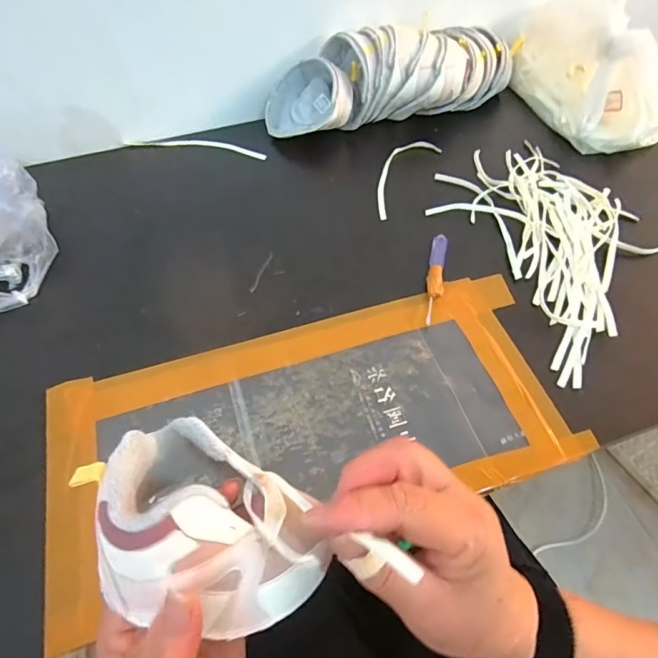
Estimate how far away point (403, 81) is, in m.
0.588
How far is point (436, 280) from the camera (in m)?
0.483
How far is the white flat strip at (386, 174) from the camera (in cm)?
59.8
